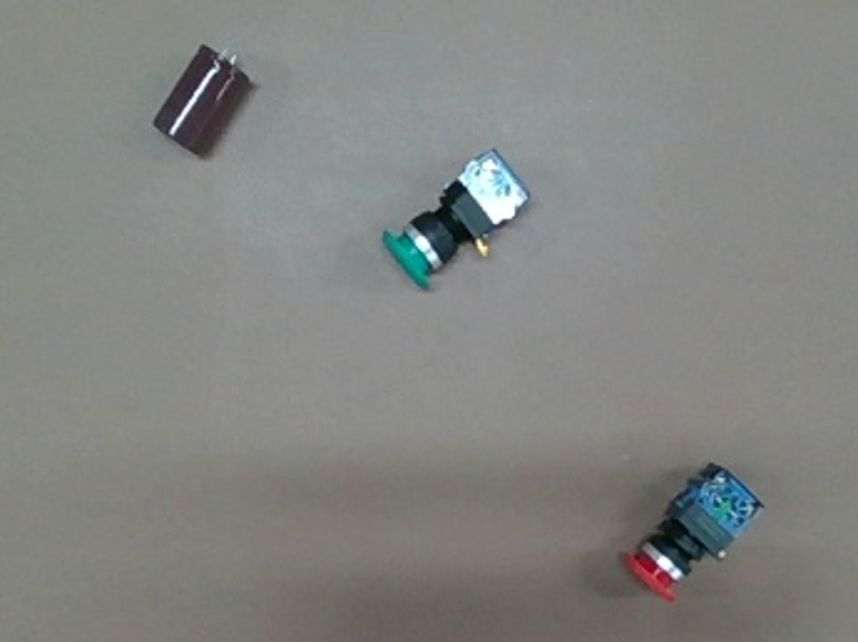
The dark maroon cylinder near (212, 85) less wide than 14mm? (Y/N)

N.

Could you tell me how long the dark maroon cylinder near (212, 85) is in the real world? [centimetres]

Roughly 5.6cm.

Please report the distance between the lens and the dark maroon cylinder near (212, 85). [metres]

Roughly 0.510m.

